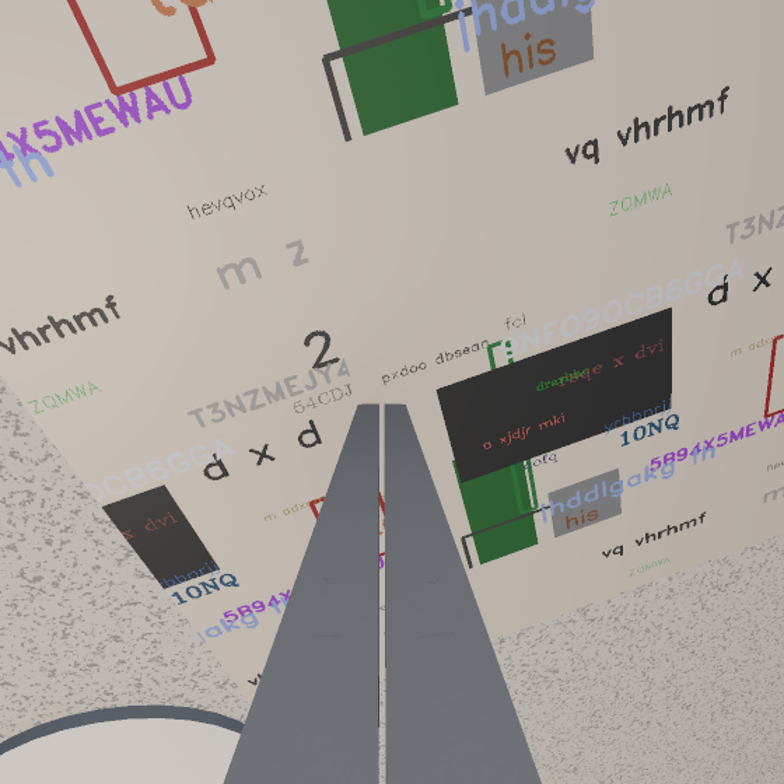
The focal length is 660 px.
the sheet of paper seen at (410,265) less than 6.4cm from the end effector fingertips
yes
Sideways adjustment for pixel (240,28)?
Looks like 2cm left.
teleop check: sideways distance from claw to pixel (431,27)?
Maybe 1cm right.
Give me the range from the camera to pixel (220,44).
Looks like 10cm.
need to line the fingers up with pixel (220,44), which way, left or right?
Left, judging by the image.
